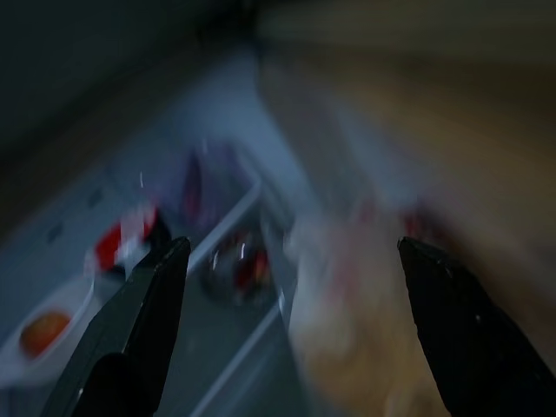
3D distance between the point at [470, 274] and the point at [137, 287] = 7.7 centimetres
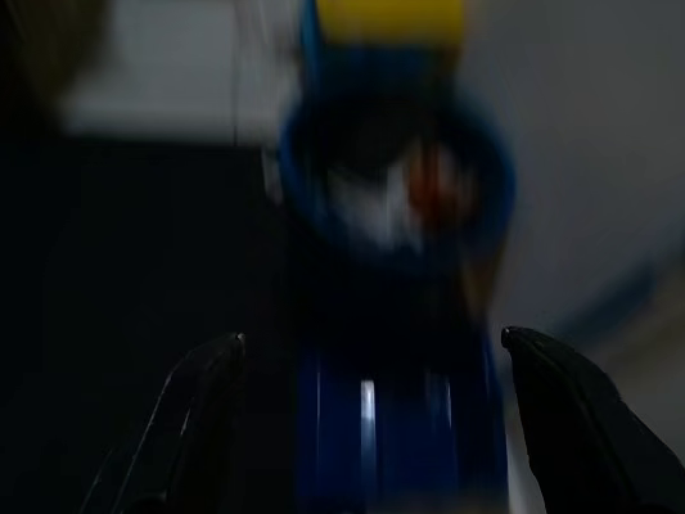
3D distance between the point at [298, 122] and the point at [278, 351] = 37.9 centimetres
